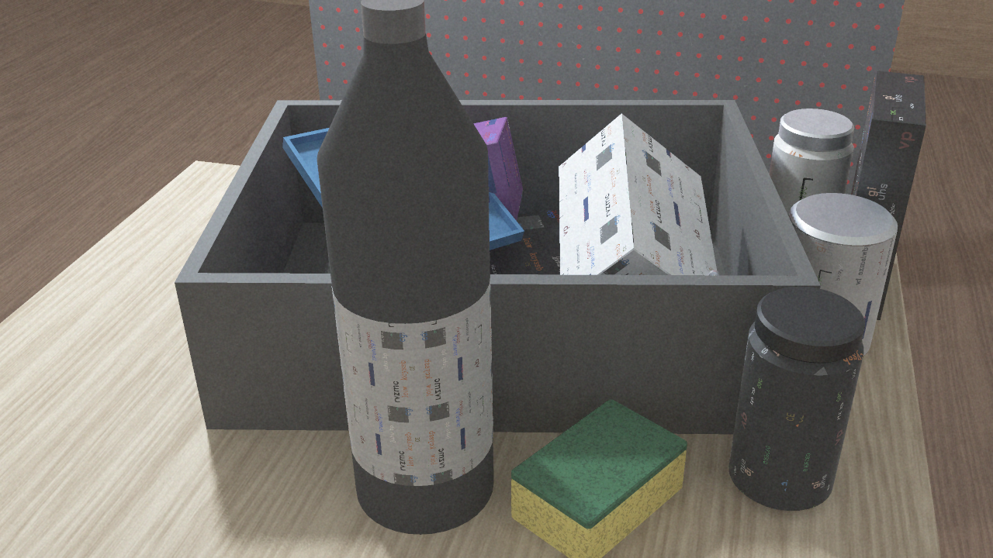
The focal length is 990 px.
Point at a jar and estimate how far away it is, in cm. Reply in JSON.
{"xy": [796, 397], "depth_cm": 55.9}
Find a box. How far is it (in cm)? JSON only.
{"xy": [631, 208], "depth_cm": 66.0}
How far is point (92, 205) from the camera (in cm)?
258.2
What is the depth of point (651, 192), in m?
0.694
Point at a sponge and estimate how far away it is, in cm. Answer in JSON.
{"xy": [597, 480], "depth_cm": 58.1}
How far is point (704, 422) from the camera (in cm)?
66.8
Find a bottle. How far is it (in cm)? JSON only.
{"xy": [410, 280], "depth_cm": 50.3}
